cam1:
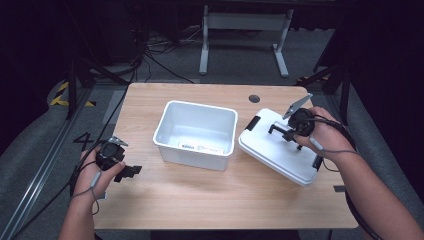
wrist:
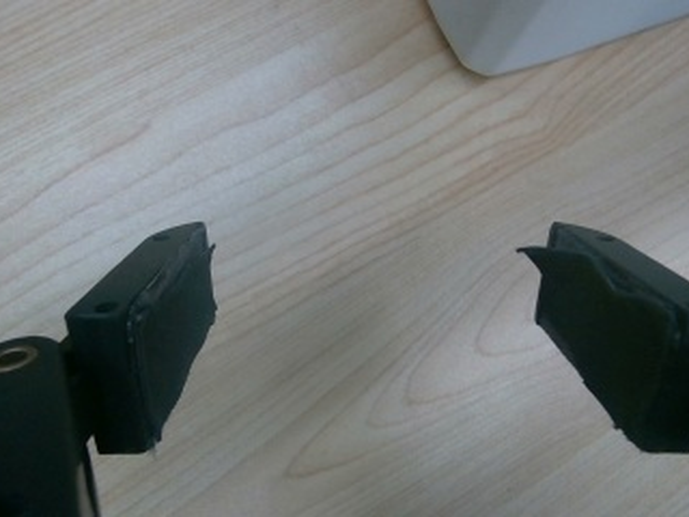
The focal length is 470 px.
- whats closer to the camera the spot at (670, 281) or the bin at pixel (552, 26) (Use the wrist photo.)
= spot at (670, 281)
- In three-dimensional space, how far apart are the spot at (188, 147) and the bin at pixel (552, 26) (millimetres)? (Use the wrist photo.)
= 133
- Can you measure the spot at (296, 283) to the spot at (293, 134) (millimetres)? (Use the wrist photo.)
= 56
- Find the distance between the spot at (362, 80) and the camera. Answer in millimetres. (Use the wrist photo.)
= 180
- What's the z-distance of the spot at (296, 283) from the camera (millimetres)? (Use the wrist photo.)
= 166
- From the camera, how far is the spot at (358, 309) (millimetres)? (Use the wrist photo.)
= 166
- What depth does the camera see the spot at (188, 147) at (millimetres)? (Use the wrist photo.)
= 171
